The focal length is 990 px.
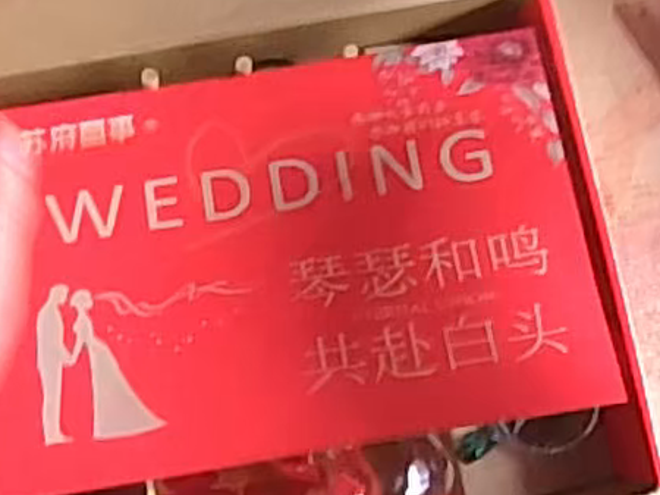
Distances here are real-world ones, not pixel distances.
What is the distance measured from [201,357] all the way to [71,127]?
141mm

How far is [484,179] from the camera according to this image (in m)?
0.503

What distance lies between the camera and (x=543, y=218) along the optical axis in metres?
0.496

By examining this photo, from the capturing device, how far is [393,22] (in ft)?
1.766

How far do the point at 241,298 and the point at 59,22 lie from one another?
0.176m

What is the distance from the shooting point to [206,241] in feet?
1.605

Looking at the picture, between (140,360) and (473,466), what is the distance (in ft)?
0.652

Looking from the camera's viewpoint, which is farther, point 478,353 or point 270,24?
point 270,24

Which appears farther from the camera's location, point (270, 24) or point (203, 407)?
point (270, 24)

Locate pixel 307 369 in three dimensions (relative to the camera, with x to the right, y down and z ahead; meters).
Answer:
(-0.011, 0.058, 0.468)

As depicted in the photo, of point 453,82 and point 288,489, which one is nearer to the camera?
point 288,489

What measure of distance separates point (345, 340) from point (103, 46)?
20.1cm

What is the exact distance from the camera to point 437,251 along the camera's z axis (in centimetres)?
49.1

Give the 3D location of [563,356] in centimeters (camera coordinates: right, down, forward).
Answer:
(11.2, 5.2, 47.4)

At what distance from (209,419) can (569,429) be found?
0.655 feet

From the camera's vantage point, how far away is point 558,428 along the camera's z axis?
0.534m

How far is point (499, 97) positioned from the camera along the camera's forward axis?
51.3 cm

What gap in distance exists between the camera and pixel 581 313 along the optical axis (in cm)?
48.1

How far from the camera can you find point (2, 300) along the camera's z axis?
1.087 ft

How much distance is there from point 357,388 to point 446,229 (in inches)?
3.64

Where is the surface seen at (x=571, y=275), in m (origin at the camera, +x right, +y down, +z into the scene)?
(0.118, 0.014, 0.487)
